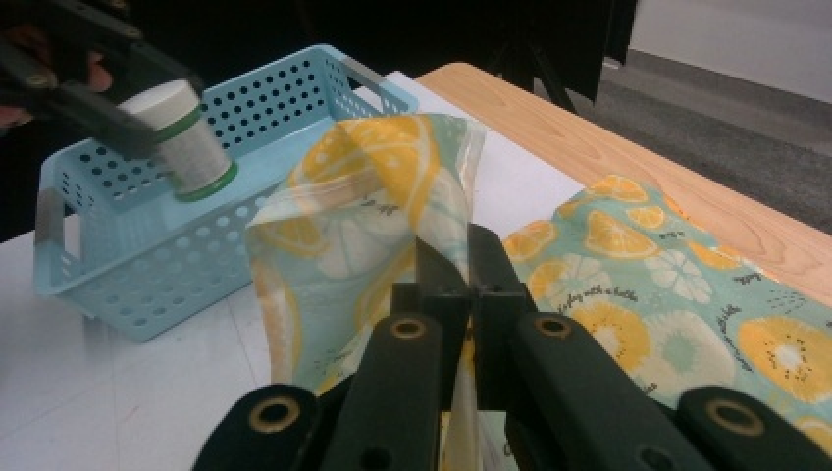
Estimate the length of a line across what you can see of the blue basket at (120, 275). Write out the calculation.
Actual span ~ 28.9 cm
Edges: (36, 283), (389, 87)
Span in pixels = sqrt((389 - 36)**2 + (283 - 87)**2) = 404 px
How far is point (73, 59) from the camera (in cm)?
23.5
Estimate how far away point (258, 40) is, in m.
1.03
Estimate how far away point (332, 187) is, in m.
0.14
